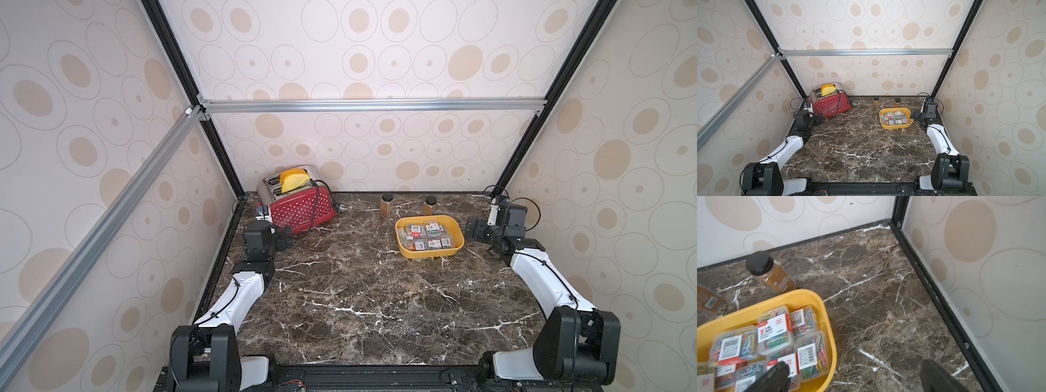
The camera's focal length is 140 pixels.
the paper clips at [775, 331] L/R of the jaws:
Left.
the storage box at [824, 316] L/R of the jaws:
Left.
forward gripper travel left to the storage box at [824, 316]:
126 mm.
